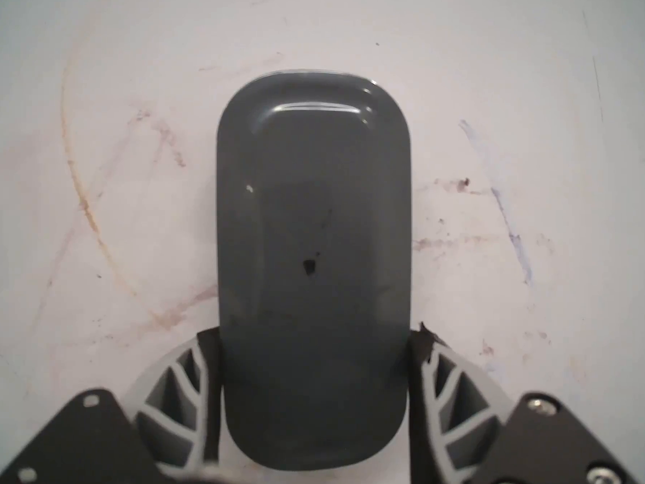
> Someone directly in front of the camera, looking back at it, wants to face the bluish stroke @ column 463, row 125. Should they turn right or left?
left
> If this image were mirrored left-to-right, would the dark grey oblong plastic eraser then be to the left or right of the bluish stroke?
right
